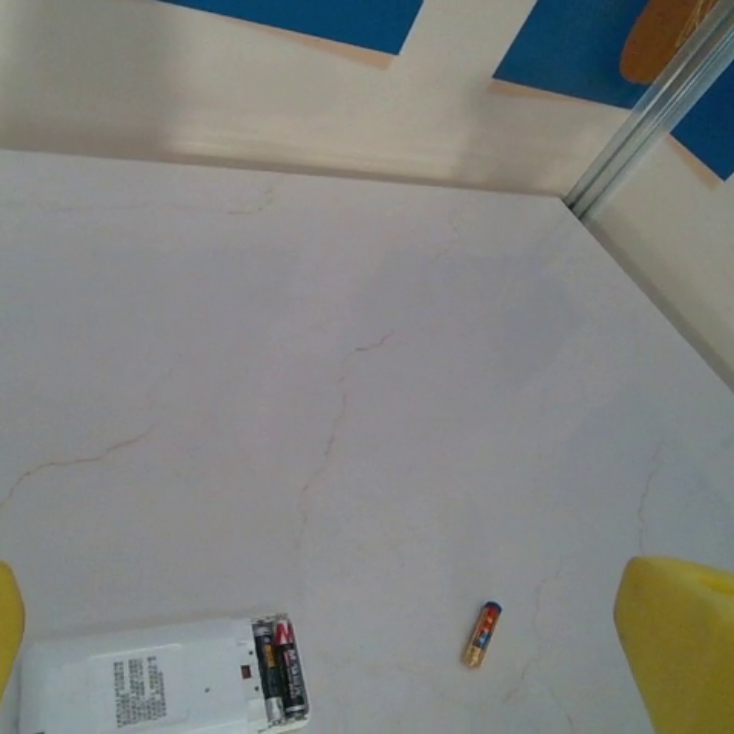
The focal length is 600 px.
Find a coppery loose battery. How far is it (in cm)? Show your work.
Pixel: (480, 633)
Endpoints: (469, 667), (493, 603)
Apparent span = √((493 − 469)² + (667 − 603)²) = 68 px
True span ≈ 4.0 cm
Distance from the camera = focal length × true span / apparent span = 600 × 4.0 / 68 = 35.3 cm
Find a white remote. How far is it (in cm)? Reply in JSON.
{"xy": [139, 681], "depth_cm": 25.9}
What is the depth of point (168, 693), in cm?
26.0
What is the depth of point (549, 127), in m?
0.721
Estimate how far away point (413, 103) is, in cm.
61.4
